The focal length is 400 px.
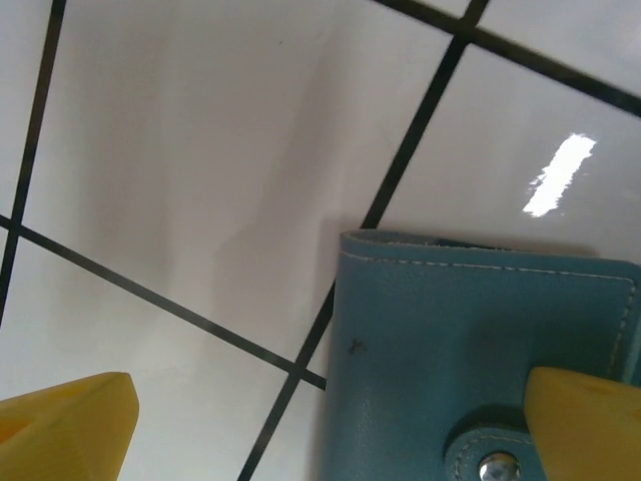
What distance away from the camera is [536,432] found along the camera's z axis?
8.9cm

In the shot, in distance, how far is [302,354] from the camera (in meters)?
0.116

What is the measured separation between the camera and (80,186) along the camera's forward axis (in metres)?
0.117

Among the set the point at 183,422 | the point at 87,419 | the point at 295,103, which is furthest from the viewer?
the point at 183,422

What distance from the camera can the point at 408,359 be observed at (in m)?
0.094

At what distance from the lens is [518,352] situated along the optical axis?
0.299 feet

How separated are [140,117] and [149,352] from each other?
0.072 m

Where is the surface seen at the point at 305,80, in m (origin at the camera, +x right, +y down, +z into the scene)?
(-0.004, -0.041, 0.098)

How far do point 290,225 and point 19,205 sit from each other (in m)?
0.087

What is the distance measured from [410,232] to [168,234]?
0.226 ft

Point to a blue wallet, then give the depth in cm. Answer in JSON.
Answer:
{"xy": [471, 331], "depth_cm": 9.1}

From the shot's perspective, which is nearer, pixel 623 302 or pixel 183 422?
pixel 623 302

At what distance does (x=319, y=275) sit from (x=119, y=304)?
0.065 meters

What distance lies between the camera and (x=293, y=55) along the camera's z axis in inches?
3.82

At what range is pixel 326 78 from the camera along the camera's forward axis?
0.318ft

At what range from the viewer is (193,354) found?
123 mm

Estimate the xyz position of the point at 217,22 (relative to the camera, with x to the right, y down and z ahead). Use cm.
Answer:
(-2.6, -5.6, 9.9)

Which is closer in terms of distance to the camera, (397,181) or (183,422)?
(397,181)
